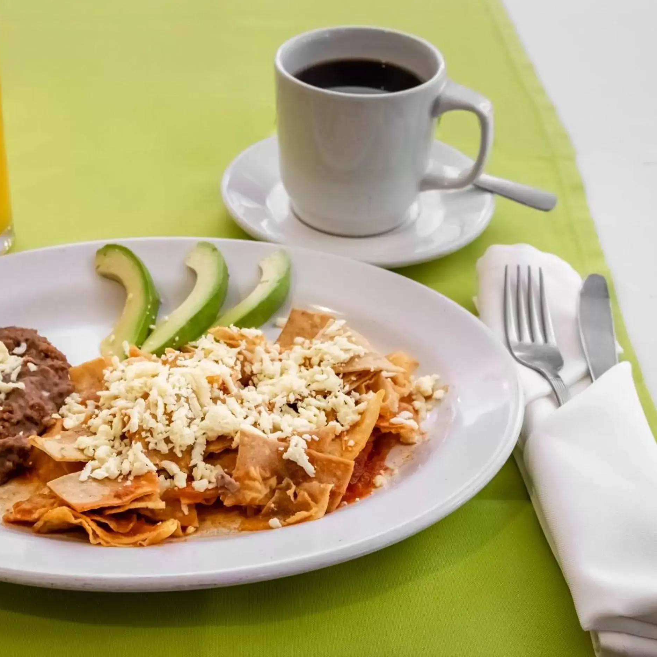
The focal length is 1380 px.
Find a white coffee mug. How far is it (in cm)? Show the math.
Position in the image: (366, 131)
Opposite edges: (322, 230), (409, 35)
Size in the image = √((409 - 322)² + (230 - 35)²) = 214 px
Physical size ≈ 10.9 cm
Depth = focal length · physical size / size in the image = 1380 · 10.9 / 214 = 70.3 cm
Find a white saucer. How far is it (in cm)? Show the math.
Position in the image: (384, 249)
Opposite edges: (220, 192), (484, 229)
Size in the image = √((484 - 220)² + (229 - 192)²) = 267 px
Physical size ≈ 14.1 cm
Depth = focal length · physical size / size in the image = 1380 · 14.1 / 267 = 72.9 cm
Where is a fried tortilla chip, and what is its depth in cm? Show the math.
Position in the image: (103, 533)
Opposite edges: (36, 521), (177, 530)
Size in the image = √((177 - 36)² + (530 - 521)²) = 141 px
Physical size ≈ 5.6 cm
Depth = focal length · physical size / size in the image = 1380 · 5.6 / 141 = 54.8 cm
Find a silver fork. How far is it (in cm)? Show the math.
Position in the image: (532, 329)
Opposite edges: (508, 266), (560, 404)
Size in the image = √((560 - 508)² + (404 - 266)²) = 147 px
Physical size ≈ 6.8 cm
Depth = focal length · physical size / size in the image = 1380 · 6.8 / 147 = 63.8 cm
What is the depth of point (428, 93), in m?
0.678
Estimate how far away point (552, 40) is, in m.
0.940
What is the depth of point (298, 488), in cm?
55.6
